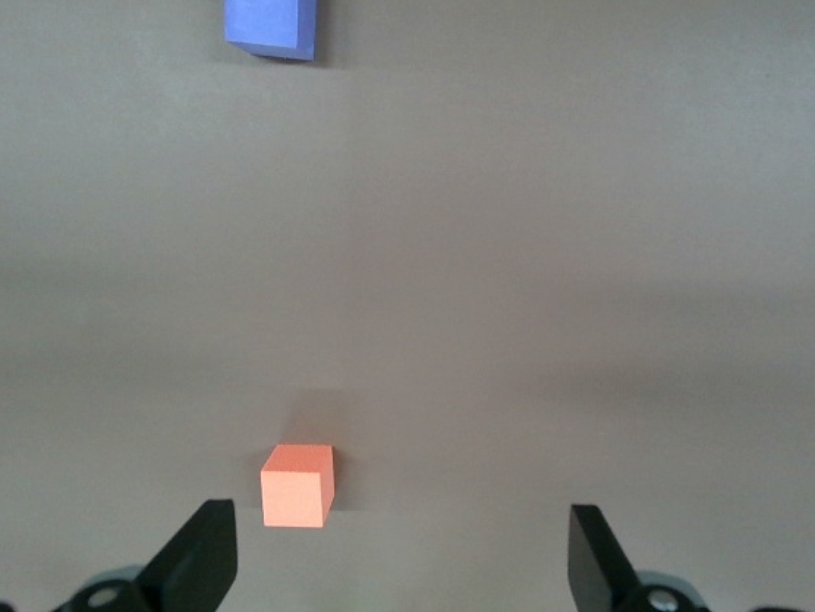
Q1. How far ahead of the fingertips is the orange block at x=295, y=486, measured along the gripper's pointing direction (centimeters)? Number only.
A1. 38.6

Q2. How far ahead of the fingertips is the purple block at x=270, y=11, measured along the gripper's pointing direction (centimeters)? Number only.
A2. 32.7

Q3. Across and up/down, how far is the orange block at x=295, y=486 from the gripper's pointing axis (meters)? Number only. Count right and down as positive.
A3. (-0.135, 0.164)

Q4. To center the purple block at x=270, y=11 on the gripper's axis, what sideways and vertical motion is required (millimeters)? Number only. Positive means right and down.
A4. (-128, -264)

